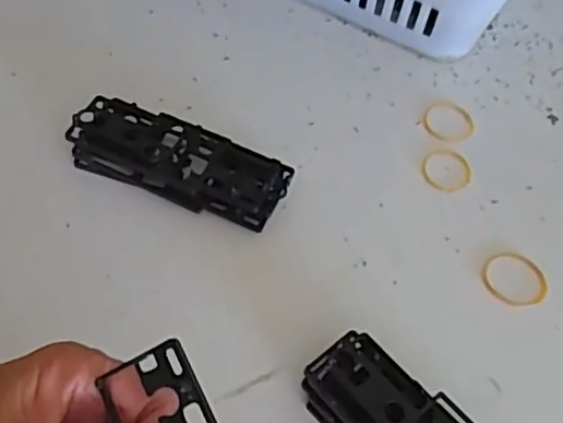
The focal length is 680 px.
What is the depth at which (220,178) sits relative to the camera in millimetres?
376

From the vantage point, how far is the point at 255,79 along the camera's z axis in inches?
17.65

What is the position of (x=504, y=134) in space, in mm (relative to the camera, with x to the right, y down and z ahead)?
(137, -49, 447)

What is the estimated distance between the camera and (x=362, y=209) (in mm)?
405

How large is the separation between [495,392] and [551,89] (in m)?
0.225

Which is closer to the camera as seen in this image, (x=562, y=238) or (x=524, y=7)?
(x=562, y=238)

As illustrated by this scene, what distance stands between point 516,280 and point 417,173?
0.080m

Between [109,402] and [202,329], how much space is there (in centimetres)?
11.3

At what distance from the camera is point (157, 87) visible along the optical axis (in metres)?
0.428

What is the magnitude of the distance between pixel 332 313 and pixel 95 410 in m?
0.153

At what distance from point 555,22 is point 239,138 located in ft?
0.854

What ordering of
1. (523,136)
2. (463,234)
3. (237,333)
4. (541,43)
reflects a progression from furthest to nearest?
(541,43)
(523,136)
(463,234)
(237,333)

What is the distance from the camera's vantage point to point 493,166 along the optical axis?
1.415 feet

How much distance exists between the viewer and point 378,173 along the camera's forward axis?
16.50 inches

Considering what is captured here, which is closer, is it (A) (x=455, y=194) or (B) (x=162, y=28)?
(A) (x=455, y=194)

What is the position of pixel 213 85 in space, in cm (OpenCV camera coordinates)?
(-4.6, -8.4, 44.4)

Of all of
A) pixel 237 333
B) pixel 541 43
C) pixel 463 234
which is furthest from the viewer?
pixel 541 43

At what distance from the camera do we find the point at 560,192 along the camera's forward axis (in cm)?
42.7

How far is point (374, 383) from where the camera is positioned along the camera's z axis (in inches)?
12.77

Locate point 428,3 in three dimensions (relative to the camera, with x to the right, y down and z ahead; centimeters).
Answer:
(9.1, -13.2, 43.8)

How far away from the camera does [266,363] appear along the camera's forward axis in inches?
13.53

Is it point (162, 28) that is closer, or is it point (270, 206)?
point (270, 206)

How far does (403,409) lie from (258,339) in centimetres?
7.6
